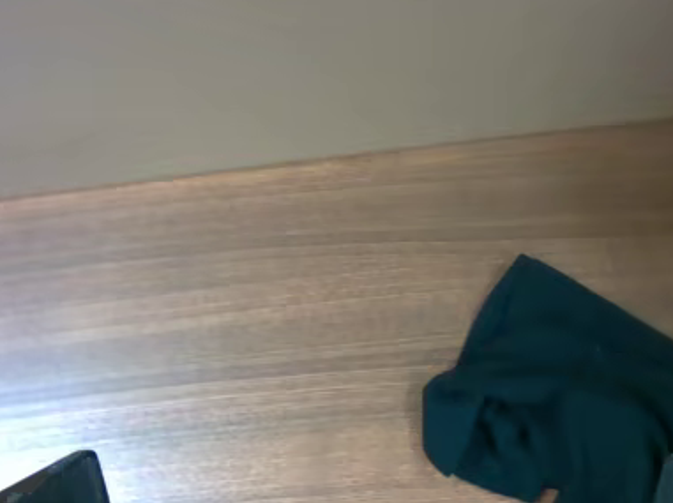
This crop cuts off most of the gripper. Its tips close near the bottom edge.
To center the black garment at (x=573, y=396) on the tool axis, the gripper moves 5 inches to the right and 7 inches down.
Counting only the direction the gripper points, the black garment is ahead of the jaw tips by 11 inches.
